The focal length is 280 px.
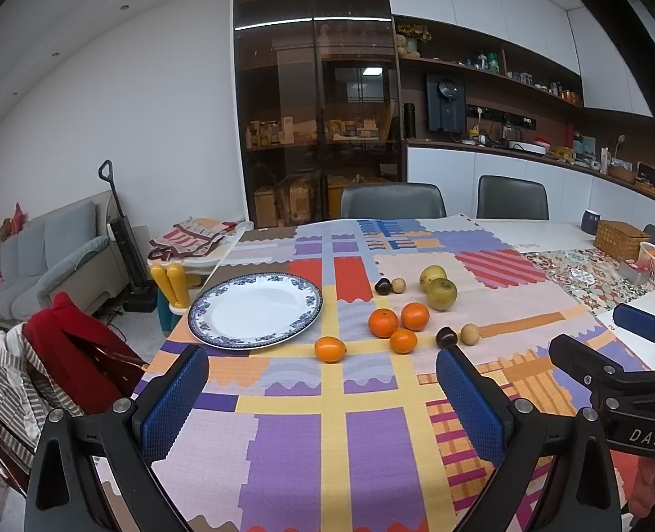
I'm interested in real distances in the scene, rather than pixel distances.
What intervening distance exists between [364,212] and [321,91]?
0.794 meters

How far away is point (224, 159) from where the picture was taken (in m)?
1.601

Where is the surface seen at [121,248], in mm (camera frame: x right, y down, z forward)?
(-1466, -133, 1566)

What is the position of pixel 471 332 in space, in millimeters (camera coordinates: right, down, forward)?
(191, 87, 324)

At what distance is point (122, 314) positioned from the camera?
65.51 inches

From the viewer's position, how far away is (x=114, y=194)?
1437 mm

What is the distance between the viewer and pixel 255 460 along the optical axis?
206 mm

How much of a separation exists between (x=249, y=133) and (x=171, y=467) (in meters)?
1.466

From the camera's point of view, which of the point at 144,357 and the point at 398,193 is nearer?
the point at 398,193

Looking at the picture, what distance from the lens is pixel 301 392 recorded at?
0.284 metres

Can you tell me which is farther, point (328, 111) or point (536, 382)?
point (328, 111)

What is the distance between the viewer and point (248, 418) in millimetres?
250

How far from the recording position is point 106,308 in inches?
66.44

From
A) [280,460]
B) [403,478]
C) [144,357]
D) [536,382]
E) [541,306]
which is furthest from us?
[144,357]

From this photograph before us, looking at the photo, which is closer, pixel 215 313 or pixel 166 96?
pixel 215 313

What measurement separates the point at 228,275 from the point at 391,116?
1.190 metres

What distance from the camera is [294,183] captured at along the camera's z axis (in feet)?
4.889

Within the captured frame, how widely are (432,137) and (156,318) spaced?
7.276 ft

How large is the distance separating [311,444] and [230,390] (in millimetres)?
118

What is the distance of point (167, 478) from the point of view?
171 millimetres

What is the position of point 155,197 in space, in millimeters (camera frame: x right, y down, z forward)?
(-1225, -496, 1659)

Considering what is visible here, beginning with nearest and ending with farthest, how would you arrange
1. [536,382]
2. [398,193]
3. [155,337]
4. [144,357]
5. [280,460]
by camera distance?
[280,460] < [536,382] < [398,193] < [144,357] < [155,337]

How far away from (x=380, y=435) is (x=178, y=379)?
0.220 meters
